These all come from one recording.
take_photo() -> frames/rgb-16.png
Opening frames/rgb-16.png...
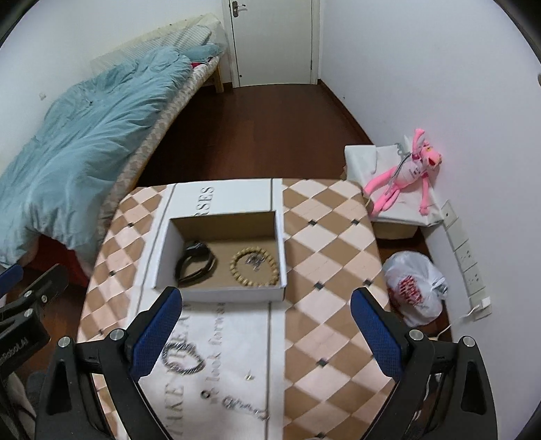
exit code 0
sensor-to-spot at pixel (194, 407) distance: 20.5 cm
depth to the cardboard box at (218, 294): 26.3 cm
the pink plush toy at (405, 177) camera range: 71.6 cm
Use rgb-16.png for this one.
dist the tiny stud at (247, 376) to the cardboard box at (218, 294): 12.9 cm
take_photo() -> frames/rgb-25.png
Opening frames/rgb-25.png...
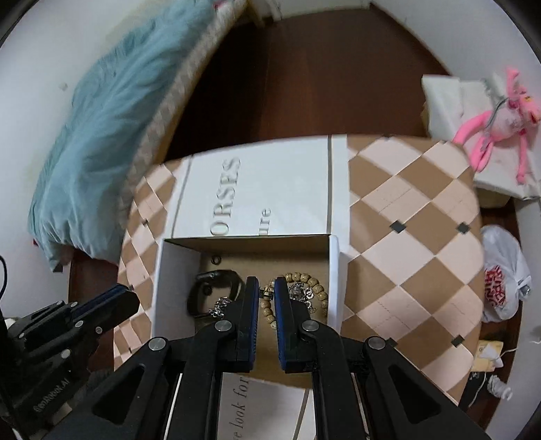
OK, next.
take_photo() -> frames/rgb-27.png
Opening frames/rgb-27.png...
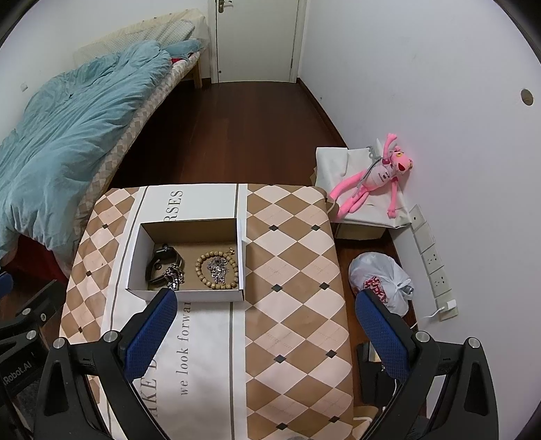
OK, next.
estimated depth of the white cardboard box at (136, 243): 30.0 cm
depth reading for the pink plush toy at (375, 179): 78.6 cm
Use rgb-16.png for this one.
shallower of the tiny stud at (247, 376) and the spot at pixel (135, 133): the tiny stud at (247, 376)
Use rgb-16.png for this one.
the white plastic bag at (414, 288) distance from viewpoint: 54.3 cm
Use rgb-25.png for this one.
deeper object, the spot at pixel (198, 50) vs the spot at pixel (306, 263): the spot at pixel (198, 50)
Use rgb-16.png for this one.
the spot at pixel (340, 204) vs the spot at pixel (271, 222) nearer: the spot at pixel (271, 222)
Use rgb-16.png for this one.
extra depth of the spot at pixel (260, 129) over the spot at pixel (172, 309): 133.1 cm
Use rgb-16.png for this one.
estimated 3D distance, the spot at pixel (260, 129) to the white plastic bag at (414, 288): 133.1 cm
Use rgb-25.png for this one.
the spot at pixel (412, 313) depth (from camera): 16.4 cm
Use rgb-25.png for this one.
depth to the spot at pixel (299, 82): 93.5 cm
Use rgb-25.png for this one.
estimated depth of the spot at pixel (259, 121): 93.3 cm
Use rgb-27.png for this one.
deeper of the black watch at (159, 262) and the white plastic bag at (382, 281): the white plastic bag
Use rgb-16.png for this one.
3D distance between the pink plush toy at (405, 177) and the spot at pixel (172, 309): 87.9 cm
